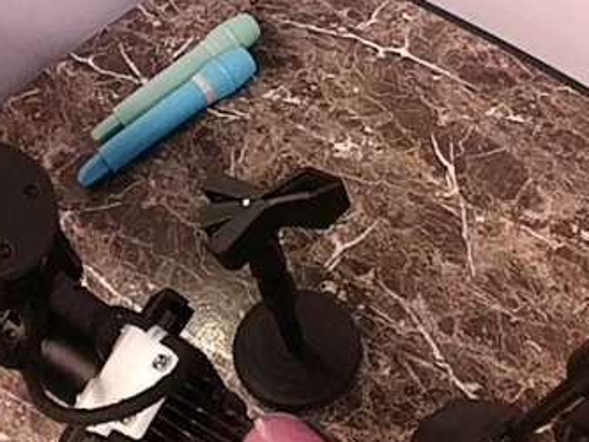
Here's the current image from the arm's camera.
Query: What distance separates the teal microphone at (x=186, y=68) from the blue microphone at (x=174, y=115)?
Result: Roughly 64 mm.
Query: Which is the more faraway one, the table at (x=490, y=142) or pixel (x=411, y=398)?
Result: The table at (x=490, y=142).
Query: Identify the one closer to the camera: pixel (x=581, y=426) or pixel (x=15, y=439).
Result: Pixel (x=581, y=426).
Query: Camera distance of the teal microphone at (x=186, y=68)?
Result: Roughly 669 mm.
Query: In terms of depth, which comes first from the camera: pixel (x=375, y=112) or pixel (x=269, y=218)?
Result: Pixel (x=269, y=218).
Query: Where along the depth axis is the blue microphone at (x=174, y=115), counting from the camera?
Result: Roughly 646 mm.
Query: what depth is pixel (x=158, y=338) at
Result: Roughly 239 mm.
Query: In three-dimensional space, how far apart are pixel (x=581, y=426) and the table at (x=490, y=142)?
Result: Roughly 474 mm.
